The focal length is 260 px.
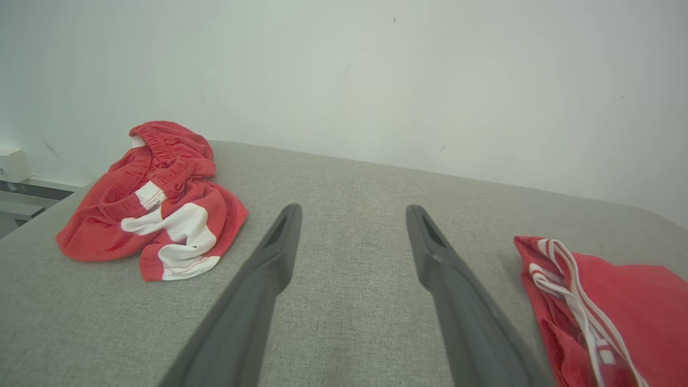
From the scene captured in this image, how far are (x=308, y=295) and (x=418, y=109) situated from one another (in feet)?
1.733

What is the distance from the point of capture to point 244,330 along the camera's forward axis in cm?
6.1

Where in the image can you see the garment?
(634, 312)

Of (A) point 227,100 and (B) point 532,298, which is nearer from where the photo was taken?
(B) point 532,298

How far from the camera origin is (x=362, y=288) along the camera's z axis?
22.7 centimetres

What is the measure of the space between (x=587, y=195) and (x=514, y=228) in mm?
584

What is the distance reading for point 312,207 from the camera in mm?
312

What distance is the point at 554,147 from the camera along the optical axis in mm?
638

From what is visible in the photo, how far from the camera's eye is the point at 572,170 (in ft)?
2.191

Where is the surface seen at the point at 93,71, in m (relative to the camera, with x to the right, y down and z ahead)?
(-0.584, -0.306, 0.571)

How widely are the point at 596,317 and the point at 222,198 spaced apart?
0.343 metres

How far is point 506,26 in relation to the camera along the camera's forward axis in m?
0.516

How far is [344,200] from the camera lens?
0.335 metres

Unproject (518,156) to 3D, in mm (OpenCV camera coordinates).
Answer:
(441, -121, 653)

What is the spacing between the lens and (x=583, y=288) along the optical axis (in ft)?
0.721

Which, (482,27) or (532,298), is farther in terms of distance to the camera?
(482,27)

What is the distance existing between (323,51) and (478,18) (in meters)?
0.322

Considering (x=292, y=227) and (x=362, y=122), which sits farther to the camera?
(x=362, y=122)
